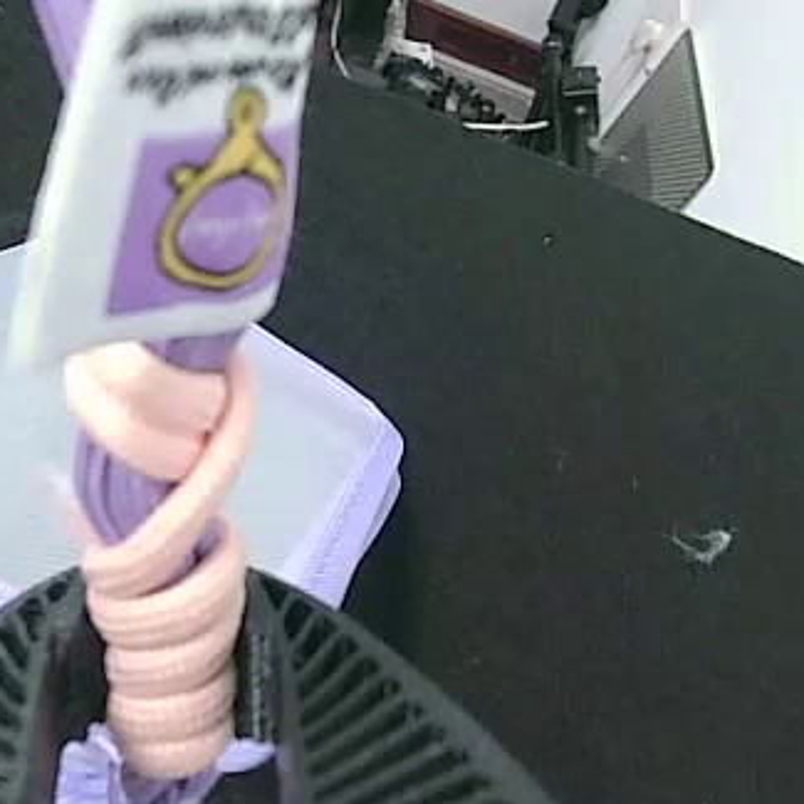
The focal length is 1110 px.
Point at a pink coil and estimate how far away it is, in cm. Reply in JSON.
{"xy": [169, 421], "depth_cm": 10.5}
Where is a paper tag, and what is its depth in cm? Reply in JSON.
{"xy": [162, 216], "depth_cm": 9.0}
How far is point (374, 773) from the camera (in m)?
0.096
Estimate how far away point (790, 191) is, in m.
1.006
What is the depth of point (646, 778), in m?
0.307
